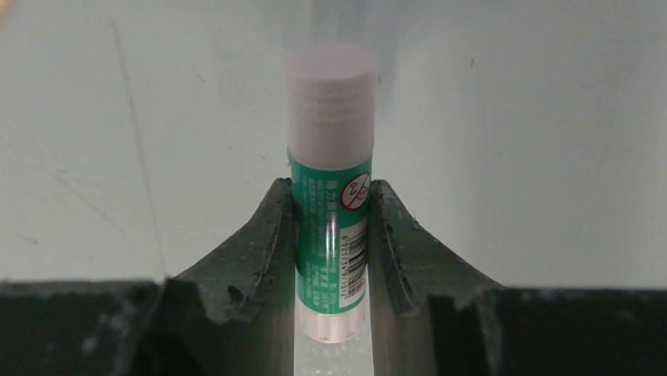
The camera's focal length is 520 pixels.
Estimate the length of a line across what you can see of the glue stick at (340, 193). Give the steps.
Physical span ~ 1.7 cm
Opposite edges: (293, 193), (368, 193)
Span in pixels = 368 - 293 = 75 px
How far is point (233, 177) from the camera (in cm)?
19.0
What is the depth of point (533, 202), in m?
0.182
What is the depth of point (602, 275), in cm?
18.8
